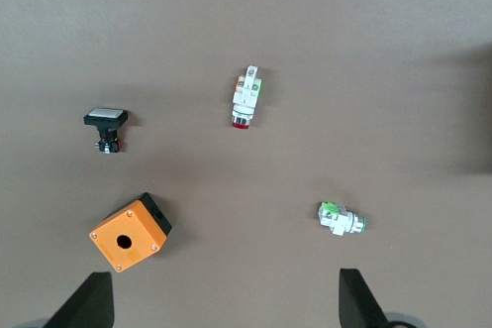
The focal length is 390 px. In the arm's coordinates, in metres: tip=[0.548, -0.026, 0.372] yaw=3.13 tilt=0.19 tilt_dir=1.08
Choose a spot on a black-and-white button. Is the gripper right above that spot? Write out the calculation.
Black-and-white button: pixel (105, 128)
Where the gripper would land: (269, 108)
Gap right in the image: about -0.221 m
Gap up in the image: about -0.020 m
Image right, in the arm's axes = (cos(yaw), sin(yaw)) = (cos(3.13), sin(3.13)) = (-1.000, 0.012)
Image up, in the arm's axes = (-sin(yaw), cos(yaw)) = (-0.012, -1.000)
Move = gap right * image right + gap up * image up = -0.221 * (-1.000, 0.012) + (-0.020) * (-0.012, -1.000) = (0.221, 0.017) m
New position = tip + move = (0.548, -0.026) + (0.221, 0.017) = (0.769, -0.009) m
Length of the move = sqrt(0.221^2 + 0.017^2) = 0.222 m
Lined up (within 0.02 m)? 0.222 >= 0.02, so no
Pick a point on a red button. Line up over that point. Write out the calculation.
Red button: pixel (246, 94)
Where the gripper would land: (269, 108)
Gap right in the image: about -0.027 m
Gap up in the image: about 0.025 m
Image right, in the arm's axes = (cos(yaw), sin(yaw)) = (cos(3.13), sin(3.13)) = (-1.000, 0.012)
Image up, in the arm's axes = (-sin(yaw), cos(yaw)) = (-0.012, -1.000)
Move = gap right * image right + gap up * image up = -0.027 * (-1.000, 0.012) + 0.025 * (-0.012, -1.000) = (0.027, -0.025) m
New position = tip + move = (0.548, -0.026) + (0.027, -0.025) = (0.575, -0.051) m
Length of the move = sqrt(0.027^2 + (-0.025)^2) = 0.037 m
Already lined up (within 0.02 m)? 0.037 >= 0.02, so no
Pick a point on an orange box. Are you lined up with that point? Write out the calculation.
Orange box: pixel (131, 232)
Where the gripper would land: (269, 108)
Gap right in the image: about -0.187 m
Gap up in the image: about -0.159 m
Image right, in the arm's axes = (cos(yaw), sin(yaw)) = (cos(3.13), sin(3.13)) = (-1.000, 0.012)
Image up, in the arm's axes = (-sin(yaw), cos(yaw)) = (-0.012, -1.000)
Move = gap right * image right + gap up * image up = -0.187 * (-1.000, 0.012) + (-0.159) * (-0.012, -1.000) = (0.189, 0.157) m
New position = tip + move = (0.548, -0.026) + (0.189, 0.157) = (0.737, 0.131) m
Length of the move = sqrt(0.189^2 + 0.157^2) = 0.246 m
Lined up (within 0.02 m)? 0.246 >= 0.02, so no
